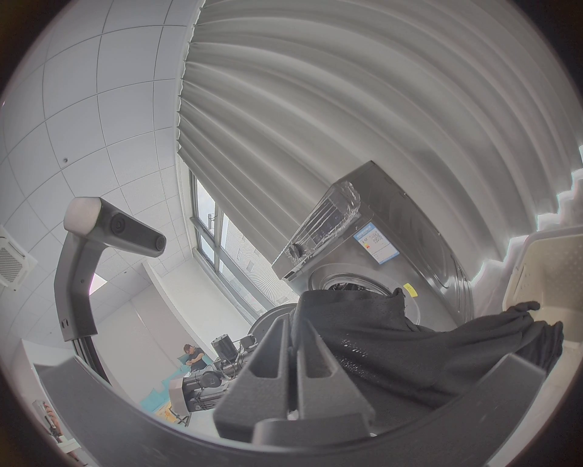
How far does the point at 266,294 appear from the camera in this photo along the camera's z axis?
2.782 meters

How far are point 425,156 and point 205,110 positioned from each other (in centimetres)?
164.4

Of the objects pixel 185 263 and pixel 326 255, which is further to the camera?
pixel 185 263

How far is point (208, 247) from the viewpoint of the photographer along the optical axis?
3.488 m

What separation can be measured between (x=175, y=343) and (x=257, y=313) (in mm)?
2140

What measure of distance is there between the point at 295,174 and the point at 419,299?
2.914 ft

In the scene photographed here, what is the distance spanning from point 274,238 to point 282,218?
23.0cm

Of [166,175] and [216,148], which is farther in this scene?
[166,175]

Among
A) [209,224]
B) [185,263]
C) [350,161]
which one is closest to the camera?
[350,161]

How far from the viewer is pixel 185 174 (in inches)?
85.18

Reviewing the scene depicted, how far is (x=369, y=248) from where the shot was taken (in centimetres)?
38.5

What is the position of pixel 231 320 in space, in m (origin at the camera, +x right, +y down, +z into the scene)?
(-1.521, 2.206, 3.518)

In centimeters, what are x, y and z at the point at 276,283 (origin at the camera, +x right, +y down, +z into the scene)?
(-24.9, 78.1, 239.1)

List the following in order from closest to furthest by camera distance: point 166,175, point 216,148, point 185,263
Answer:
point 216,148
point 166,175
point 185,263

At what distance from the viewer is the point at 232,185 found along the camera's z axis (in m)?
1.275

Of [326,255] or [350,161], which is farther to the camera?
[350,161]

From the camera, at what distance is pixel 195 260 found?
12.877 ft

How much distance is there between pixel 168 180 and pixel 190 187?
0.482 m

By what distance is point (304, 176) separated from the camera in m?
0.939

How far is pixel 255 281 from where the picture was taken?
2.786 meters

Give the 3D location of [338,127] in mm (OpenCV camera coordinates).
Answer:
(213, -486, 624)

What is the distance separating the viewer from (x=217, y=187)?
4.733ft

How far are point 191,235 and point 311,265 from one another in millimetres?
3732
